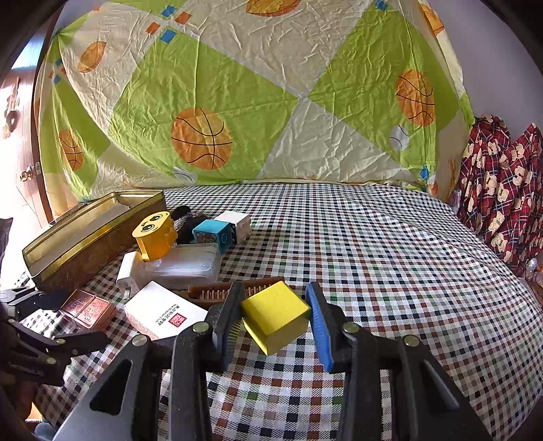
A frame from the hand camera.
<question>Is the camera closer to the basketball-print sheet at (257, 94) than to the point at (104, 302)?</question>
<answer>nope</answer>
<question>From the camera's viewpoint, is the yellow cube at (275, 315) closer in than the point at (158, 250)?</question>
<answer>yep</answer>
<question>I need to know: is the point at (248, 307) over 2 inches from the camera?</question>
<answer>yep</answer>
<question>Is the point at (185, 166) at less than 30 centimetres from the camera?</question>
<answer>nope</answer>
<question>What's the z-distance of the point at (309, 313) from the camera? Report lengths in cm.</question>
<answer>Somewhere near 10.1 centimetres.</answer>
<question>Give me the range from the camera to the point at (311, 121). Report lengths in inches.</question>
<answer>Roughly 16.2 inches.</answer>
